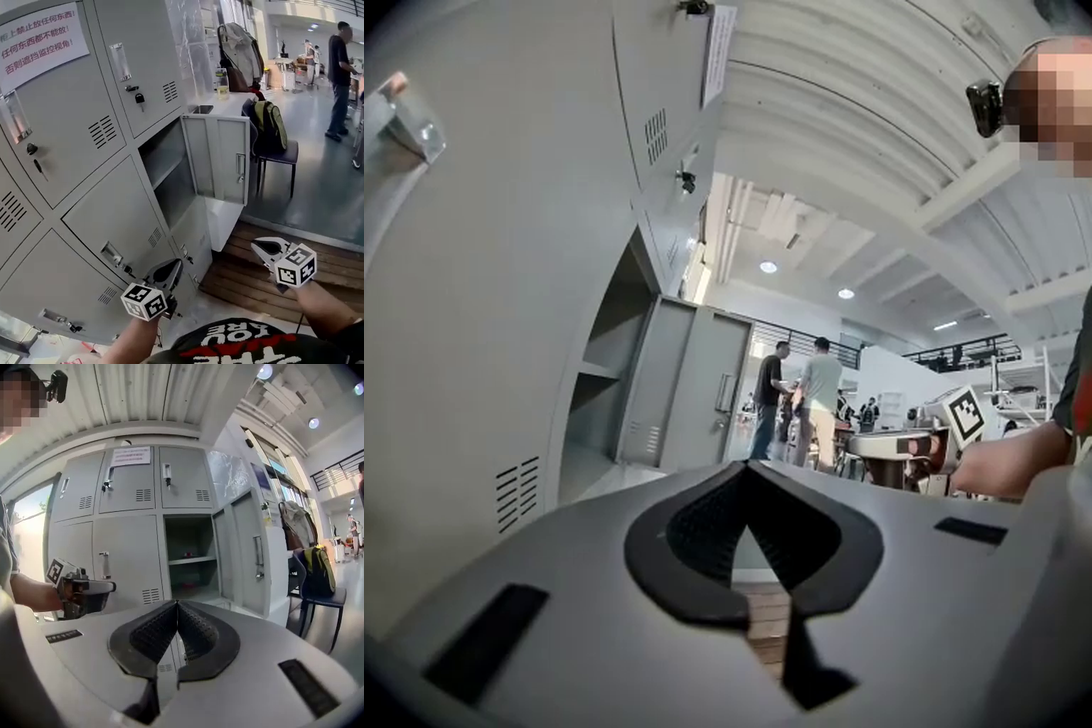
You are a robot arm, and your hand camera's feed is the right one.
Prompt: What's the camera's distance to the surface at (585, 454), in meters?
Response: 0.437 meters

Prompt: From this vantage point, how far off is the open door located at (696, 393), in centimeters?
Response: 51.3 centimeters

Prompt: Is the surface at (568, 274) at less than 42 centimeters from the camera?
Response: yes

